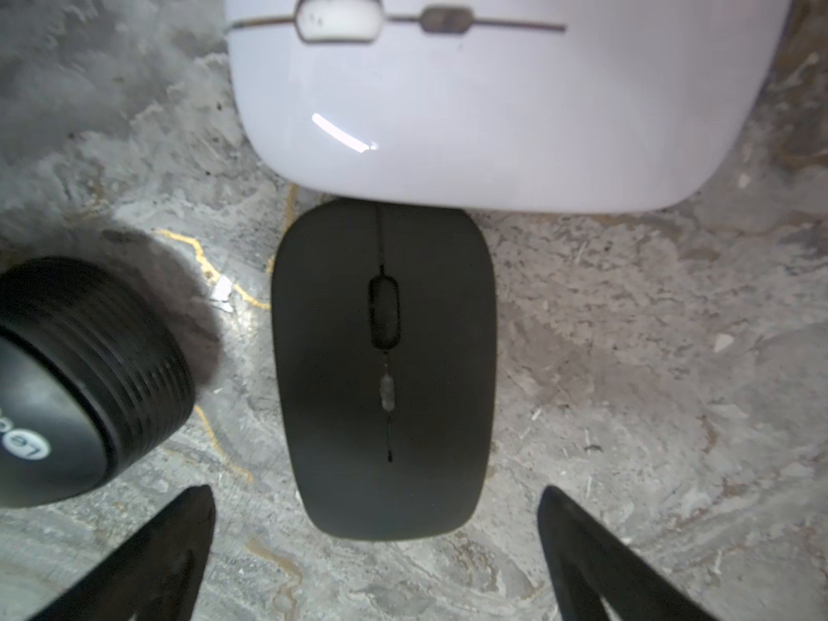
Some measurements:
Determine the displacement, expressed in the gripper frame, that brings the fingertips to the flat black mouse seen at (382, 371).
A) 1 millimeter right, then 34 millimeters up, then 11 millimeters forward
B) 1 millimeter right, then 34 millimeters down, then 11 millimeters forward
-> A
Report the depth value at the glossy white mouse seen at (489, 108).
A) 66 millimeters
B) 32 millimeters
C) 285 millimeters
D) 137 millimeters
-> A
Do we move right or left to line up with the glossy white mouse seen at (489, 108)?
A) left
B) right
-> B
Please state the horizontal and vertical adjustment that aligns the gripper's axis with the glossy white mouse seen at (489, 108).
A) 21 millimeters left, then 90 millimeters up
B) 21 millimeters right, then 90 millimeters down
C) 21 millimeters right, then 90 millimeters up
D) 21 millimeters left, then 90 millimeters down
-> C
